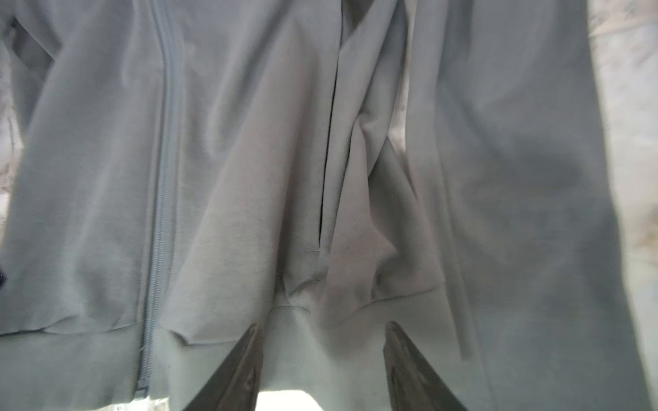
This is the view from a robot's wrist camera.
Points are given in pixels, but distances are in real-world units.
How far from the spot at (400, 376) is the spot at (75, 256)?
20.7 cm
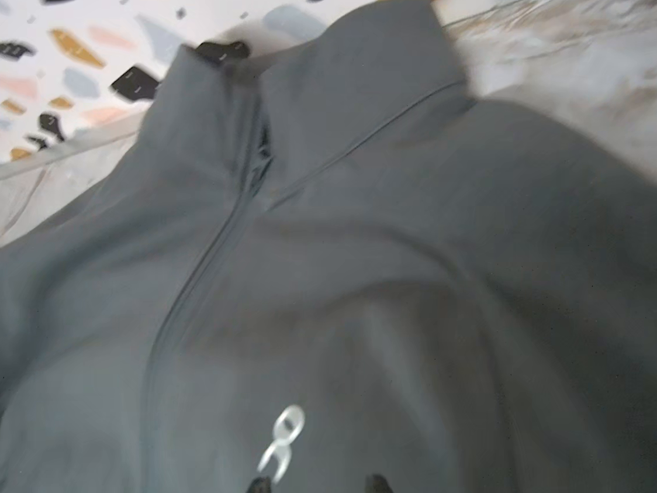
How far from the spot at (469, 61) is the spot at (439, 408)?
15.4 cm
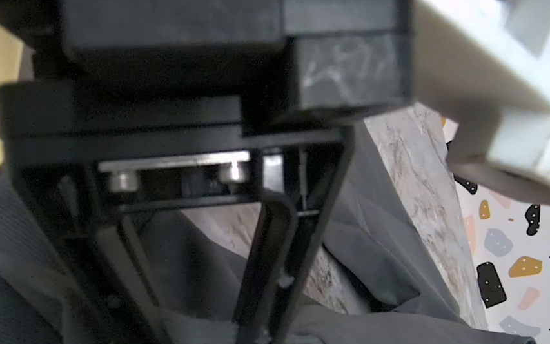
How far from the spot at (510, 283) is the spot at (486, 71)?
59.6 cm
